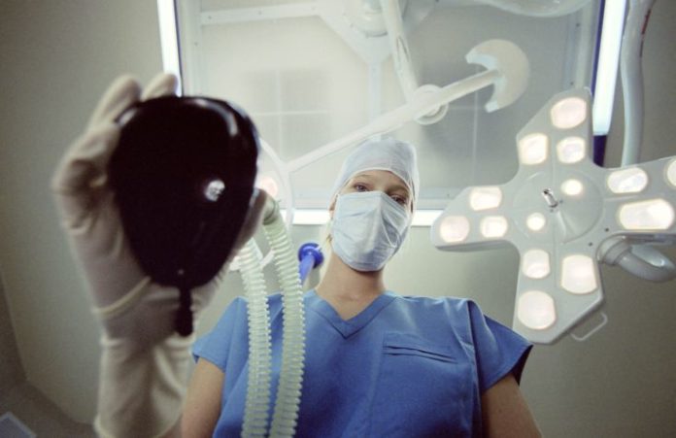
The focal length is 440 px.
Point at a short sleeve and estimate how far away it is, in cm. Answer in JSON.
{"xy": [496, 349], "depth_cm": 82.7}
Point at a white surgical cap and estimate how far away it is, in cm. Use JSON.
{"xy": [382, 160], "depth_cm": 95.3}
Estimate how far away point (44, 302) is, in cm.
114.0
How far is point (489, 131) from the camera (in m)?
1.117
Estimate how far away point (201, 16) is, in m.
1.134
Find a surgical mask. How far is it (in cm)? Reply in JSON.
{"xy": [367, 229], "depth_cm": 87.9}
